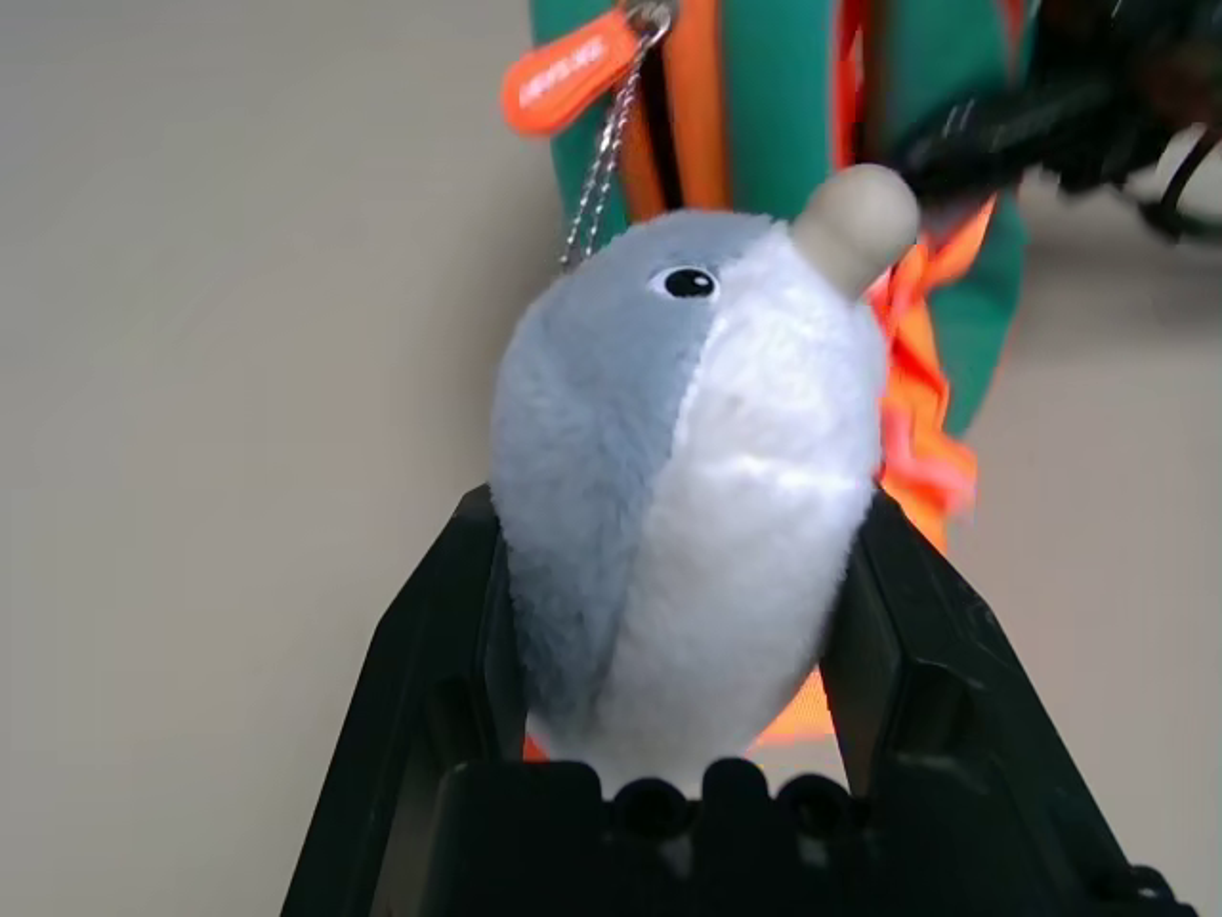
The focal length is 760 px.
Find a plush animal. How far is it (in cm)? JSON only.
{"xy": [690, 386], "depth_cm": 8.6}
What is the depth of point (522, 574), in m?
0.099
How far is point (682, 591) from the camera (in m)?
0.089
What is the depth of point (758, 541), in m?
0.088
